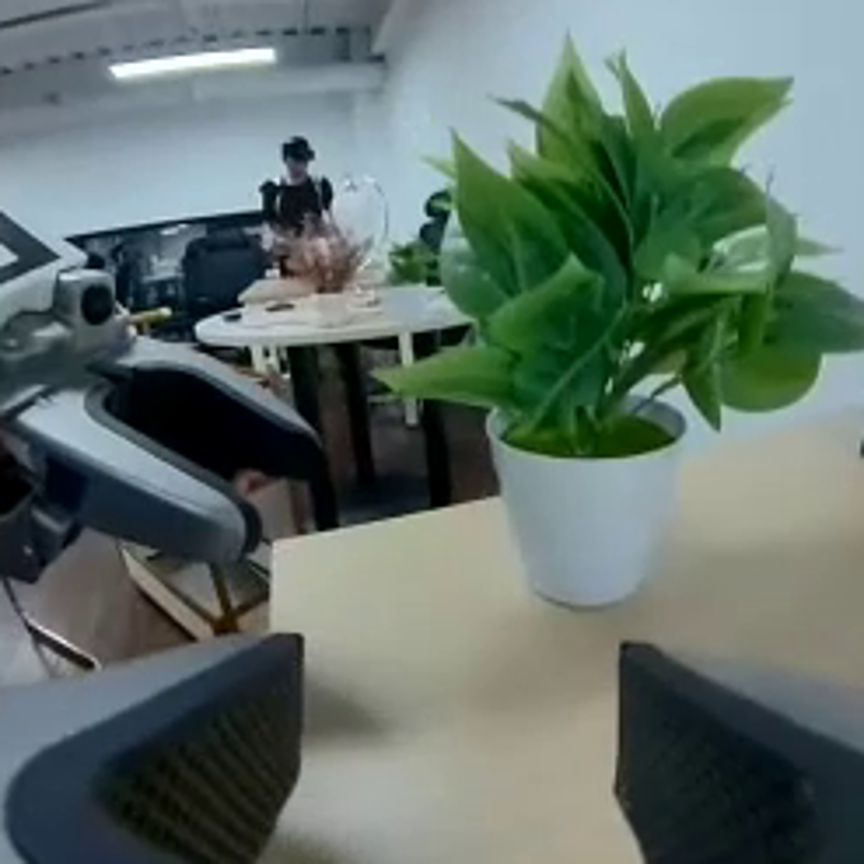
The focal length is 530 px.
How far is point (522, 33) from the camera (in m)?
1.61
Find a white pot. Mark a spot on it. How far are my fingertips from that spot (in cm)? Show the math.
Where the fingertips would meet: at (429, 647), depth ≈ 10.7 cm
White pot: at (589, 505), depth ≈ 23.2 cm
Forward = object depth − fingertip depth = 23.2 − 10.7 = 12.5 cm
Right of the fingertips ≈ 6.4 cm
Down from the fingertips ≈ -0.5 cm
Straight-line distance = √(forward² + right² + down²) = √(12.5² + 6.4² + (-0.5)²) = 14.1 cm
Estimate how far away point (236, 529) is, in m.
0.15
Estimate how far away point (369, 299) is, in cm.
124.2
